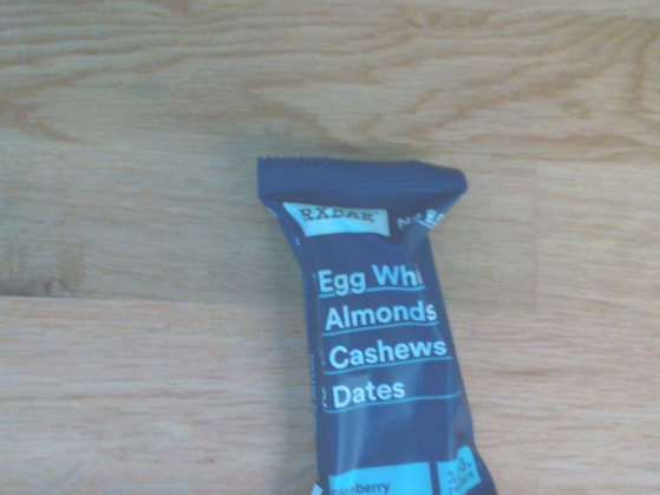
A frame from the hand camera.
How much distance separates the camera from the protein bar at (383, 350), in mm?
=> ~210 millimeters.
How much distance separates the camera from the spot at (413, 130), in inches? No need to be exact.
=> ~9 inches.
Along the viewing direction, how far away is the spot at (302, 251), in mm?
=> ~213 millimeters.
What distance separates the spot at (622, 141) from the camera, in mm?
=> ~240 millimeters.
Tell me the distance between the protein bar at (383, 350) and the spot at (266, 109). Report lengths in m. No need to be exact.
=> ~0.09 meters.
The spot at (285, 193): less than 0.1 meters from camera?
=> No.
